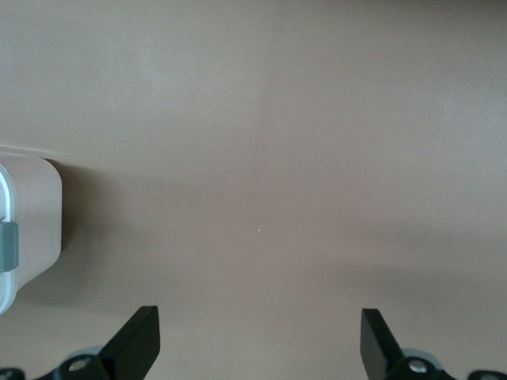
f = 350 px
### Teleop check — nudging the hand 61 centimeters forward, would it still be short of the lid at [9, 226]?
no

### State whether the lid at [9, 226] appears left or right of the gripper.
left

